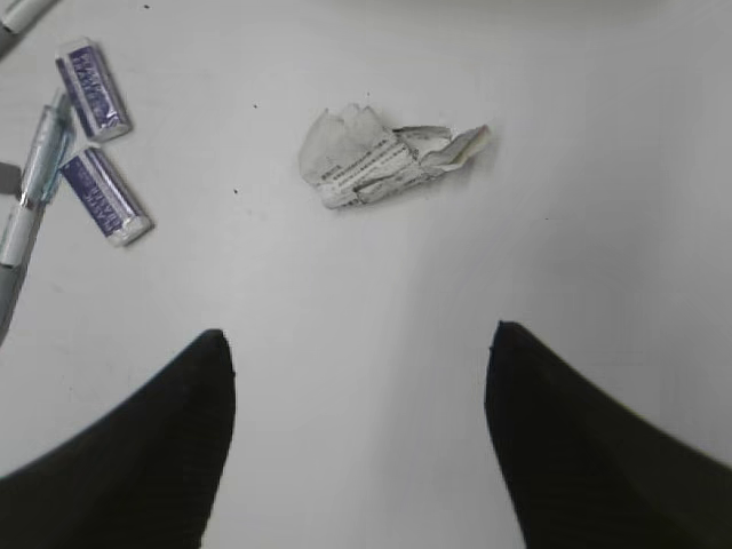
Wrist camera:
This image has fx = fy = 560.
Estimate the camera's range to the surface at (405,129). Answer: In camera coordinates, the surface at (405,129) has a depth of 283 mm.
Range to the surface at (232,461)? Answer: From the lens, the surface at (232,461) is about 296 mm away.
between the surface at (124,525) and the surface at (93,167) which is further from camera Answer: Measured from the camera, the farther of the surface at (124,525) and the surface at (93,167) is the surface at (93,167).
